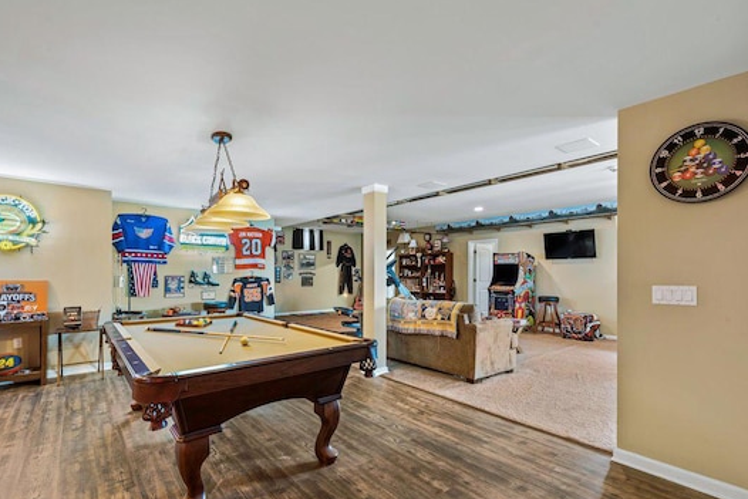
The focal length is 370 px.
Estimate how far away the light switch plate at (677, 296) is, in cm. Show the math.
Edge pixels: (651, 295), (697, 295)
Real size ~ 29.9 cm
Size in the image = 697 - 651 = 46 px
Depth = focal length * real size / size in the image = 370 * 29.9 / 46 = 240.5 cm
